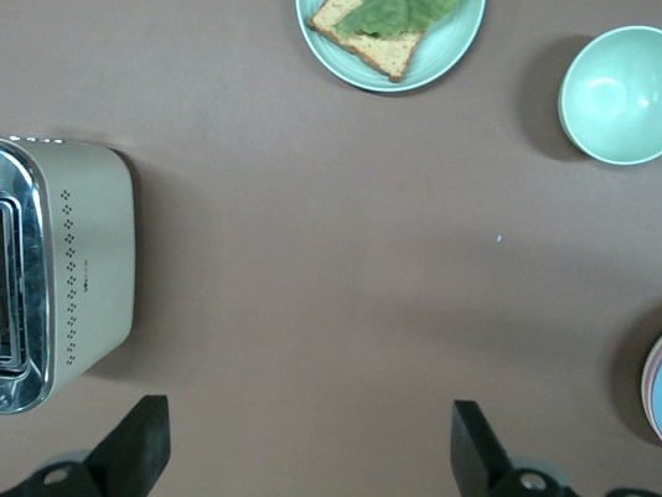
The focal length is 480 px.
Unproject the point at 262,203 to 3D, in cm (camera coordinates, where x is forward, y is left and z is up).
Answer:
(56.8, 8.1, 5.3)

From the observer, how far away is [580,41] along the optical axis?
0.512 metres

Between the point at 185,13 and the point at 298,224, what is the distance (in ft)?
0.883

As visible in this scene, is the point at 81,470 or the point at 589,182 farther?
the point at 589,182

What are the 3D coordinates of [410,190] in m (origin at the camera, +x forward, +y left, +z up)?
(0.552, -0.092, 0.067)

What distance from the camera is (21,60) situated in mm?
558

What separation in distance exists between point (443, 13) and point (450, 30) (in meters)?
0.025

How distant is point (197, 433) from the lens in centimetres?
62.5

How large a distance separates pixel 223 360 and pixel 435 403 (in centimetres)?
27.0

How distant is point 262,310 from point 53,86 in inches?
14.10

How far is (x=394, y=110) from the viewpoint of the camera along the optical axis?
53.9 centimetres

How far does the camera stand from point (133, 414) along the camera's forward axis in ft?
0.449

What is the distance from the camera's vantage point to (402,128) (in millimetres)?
541

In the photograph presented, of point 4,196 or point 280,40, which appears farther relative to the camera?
point 280,40

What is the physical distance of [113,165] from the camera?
0.532 meters

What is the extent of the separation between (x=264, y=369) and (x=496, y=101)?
1.381 feet

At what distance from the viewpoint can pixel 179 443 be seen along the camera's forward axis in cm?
63.0

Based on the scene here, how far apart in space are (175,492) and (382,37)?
2.044 feet

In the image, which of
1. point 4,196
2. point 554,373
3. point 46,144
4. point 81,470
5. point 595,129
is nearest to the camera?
point 81,470

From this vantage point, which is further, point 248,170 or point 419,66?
point 248,170

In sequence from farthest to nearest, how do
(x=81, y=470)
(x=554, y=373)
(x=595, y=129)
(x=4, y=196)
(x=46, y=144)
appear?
1. (x=554, y=373)
2. (x=595, y=129)
3. (x=46, y=144)
4. (x=4, y=196)
5. (x=81, y=470)

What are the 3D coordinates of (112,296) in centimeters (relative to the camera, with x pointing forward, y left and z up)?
(53.0, 24.0, -5.3)

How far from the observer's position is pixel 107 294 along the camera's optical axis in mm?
517
